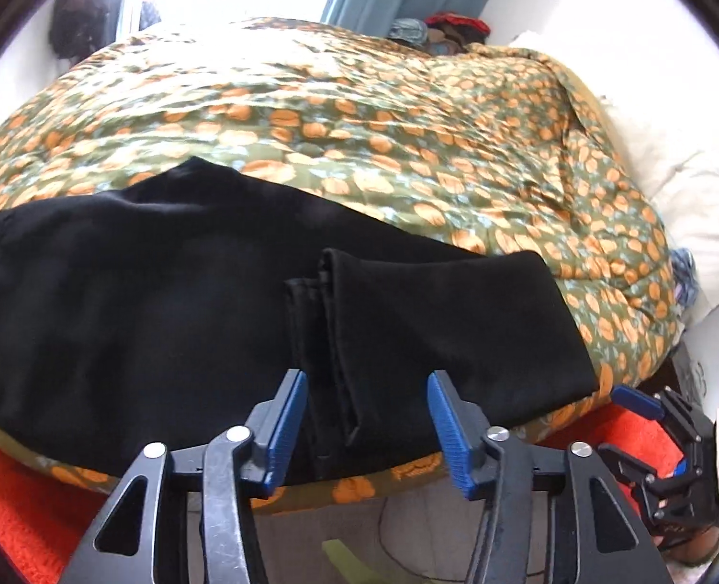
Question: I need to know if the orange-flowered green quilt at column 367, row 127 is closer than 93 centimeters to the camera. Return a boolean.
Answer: True

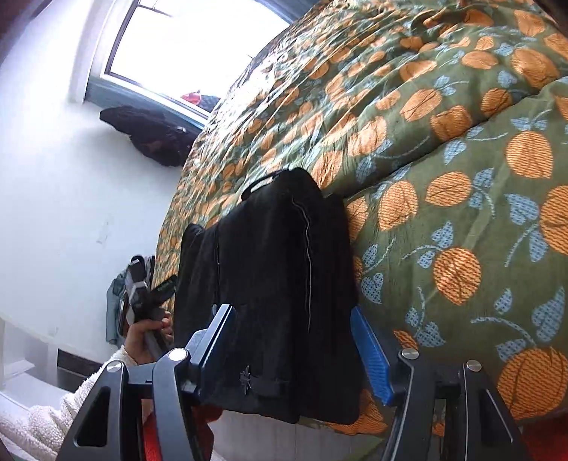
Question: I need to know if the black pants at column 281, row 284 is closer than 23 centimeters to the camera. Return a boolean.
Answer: True

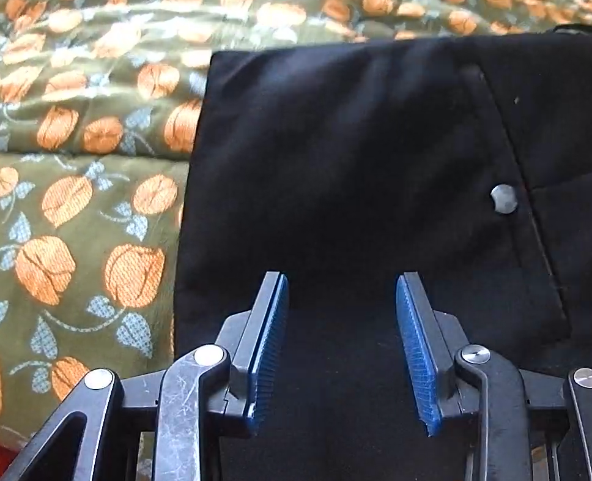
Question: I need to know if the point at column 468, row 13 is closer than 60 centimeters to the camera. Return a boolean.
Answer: True

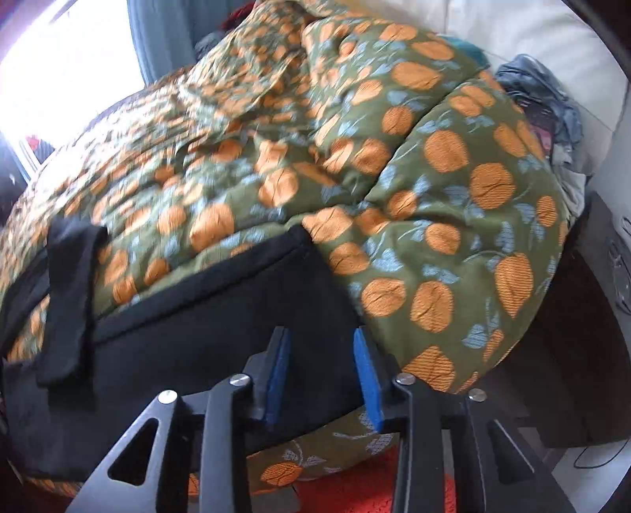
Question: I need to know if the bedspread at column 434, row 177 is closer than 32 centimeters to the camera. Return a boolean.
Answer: True

